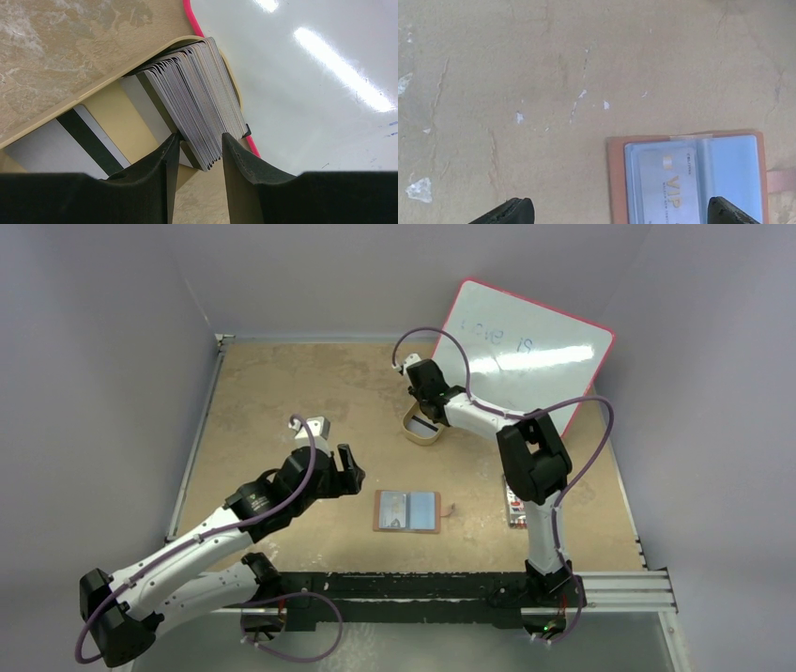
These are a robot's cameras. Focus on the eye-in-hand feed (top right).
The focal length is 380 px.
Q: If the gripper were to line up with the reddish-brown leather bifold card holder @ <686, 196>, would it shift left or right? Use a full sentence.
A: To center on the reddish-brown leather bifold card holder @ <686, 196>, the arm must translate right.
